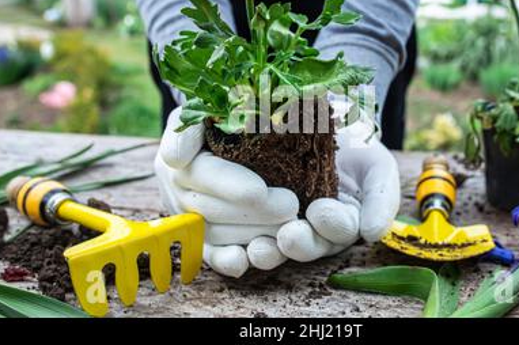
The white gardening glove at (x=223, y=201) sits 32.2 inches from the camera.
